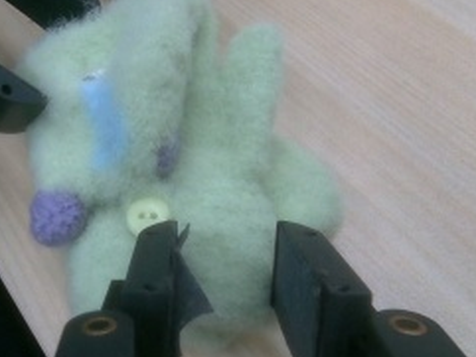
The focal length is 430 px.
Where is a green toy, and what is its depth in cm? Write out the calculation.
Location: (157, 148)
Edges: (33, 222), (272, 133)
Apparent span = sqrt((272 - 33)^2 + (222 - 133)^2) = 255 px
Actual span: about 6.7 cm
Depth = focal length * actual span / apparent span = 430 * 6.7 / 255 = 11.3 cm
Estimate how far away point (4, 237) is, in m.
0.16
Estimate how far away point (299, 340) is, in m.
0.08
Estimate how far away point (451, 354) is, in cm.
6.1
